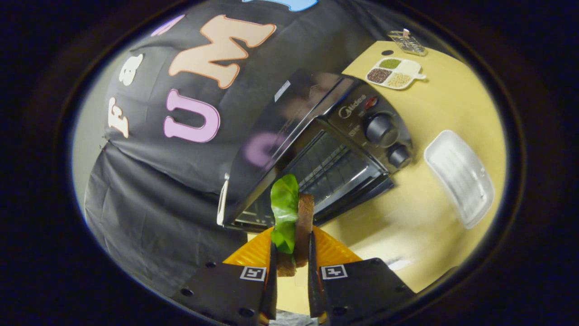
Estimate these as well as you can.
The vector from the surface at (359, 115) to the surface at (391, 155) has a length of 9 cm.
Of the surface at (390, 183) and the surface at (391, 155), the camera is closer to the surface at (391, 155).
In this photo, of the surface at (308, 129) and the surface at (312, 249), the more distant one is the surface at (308, 129).
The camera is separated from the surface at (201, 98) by 48 cm.
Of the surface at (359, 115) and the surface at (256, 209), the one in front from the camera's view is the surface at (359, 115).
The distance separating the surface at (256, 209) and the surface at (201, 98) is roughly 57 cm.
